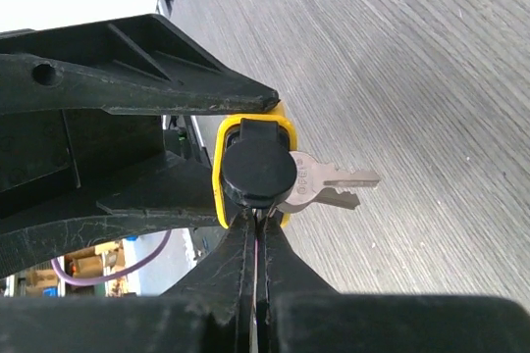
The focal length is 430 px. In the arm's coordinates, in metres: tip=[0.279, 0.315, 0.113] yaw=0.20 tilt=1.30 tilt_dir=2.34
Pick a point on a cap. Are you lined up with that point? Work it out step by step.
Cap: at (255, 168)
Spot straight below the gripper: (452, 218)
Error right in the image ≈ 0.024 m, ignoring height (the point only appears left of the landing spot because of the viewpoint)
Error up in the image ≈ 0.017 m
Image right, in the arm's axes = (cos(yaw), sin(yaw)) = (cos(0.20), sin(0.20)) = (0.980, 0.199)
Image up, in the arm's axes = (-sin(yaw), cos(yaw)) = (-0.199, 0.980)
Move = error right * image right + error up * image up = 0.024 * (0.980, 0.199) + 0.017 * (-0.199, 0.980) = (0.020, 0.021) m
New position = tip + move = (0.279, 0.315) + (0.020, 0.021) = (0.299, 0.336) m
Length of the move = sqrt(0.020^2 + 0.021^2) = 0.029 m
Lined up (within 0.02 m)? 0.029 >= 0.02, so no
